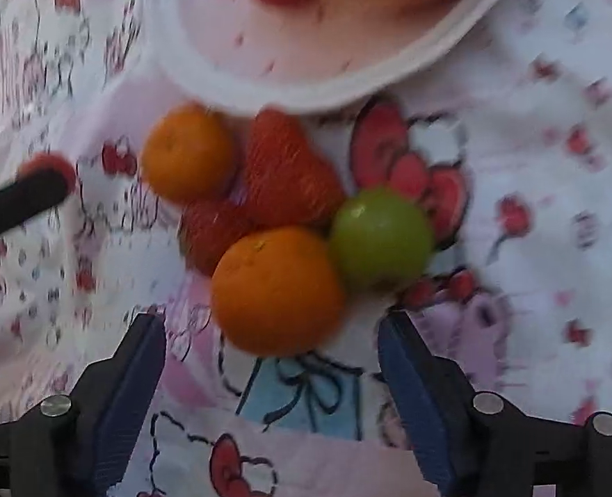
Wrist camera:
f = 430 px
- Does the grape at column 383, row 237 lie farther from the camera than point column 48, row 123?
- No
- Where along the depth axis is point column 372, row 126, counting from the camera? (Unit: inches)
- 5.9 inches
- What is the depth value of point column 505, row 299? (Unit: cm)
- 12.1 centimeters
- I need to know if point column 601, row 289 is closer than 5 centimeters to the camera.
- No
